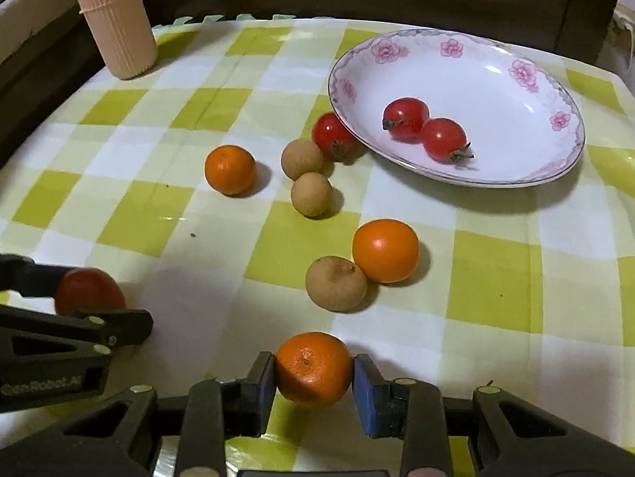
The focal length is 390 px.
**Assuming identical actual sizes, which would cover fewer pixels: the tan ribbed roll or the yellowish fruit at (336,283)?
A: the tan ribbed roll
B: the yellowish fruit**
A

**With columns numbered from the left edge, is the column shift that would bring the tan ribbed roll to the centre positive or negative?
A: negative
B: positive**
B

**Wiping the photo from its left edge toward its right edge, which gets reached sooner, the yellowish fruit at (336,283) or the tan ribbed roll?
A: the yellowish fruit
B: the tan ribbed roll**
B

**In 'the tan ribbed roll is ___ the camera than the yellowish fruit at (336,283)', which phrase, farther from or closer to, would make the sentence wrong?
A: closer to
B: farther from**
A

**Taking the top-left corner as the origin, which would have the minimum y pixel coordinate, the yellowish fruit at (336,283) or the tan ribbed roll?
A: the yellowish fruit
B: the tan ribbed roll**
B

